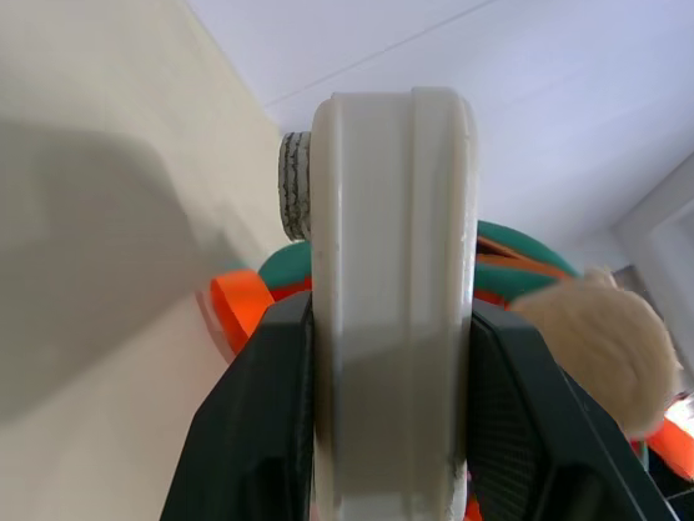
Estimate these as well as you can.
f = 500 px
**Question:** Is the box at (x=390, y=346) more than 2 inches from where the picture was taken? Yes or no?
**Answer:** yes

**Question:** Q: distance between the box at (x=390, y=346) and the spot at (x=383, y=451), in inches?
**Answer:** 0.7 inches

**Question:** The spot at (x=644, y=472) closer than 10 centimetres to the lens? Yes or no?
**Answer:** yes

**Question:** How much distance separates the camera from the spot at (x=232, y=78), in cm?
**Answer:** 52.8 centimetres

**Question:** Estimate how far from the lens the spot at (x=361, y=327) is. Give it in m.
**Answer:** 0.079 metres

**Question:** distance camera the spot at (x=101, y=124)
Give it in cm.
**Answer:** 21.5 centimetres

